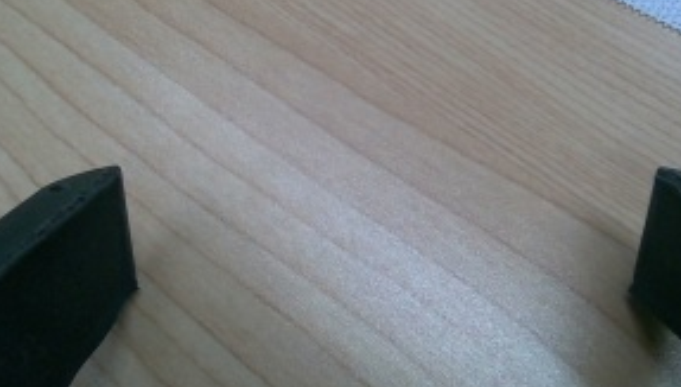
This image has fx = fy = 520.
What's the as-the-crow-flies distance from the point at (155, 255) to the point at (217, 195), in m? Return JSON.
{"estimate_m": 0.016}

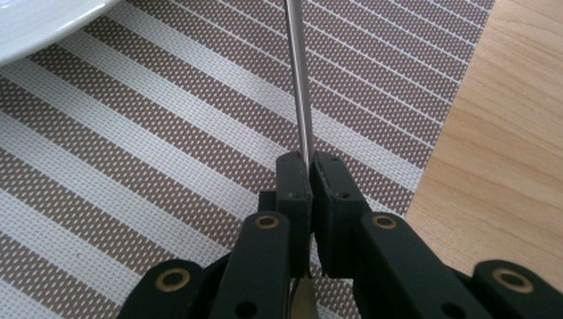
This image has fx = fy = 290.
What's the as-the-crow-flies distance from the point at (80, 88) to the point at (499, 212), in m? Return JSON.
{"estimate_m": 0.185}

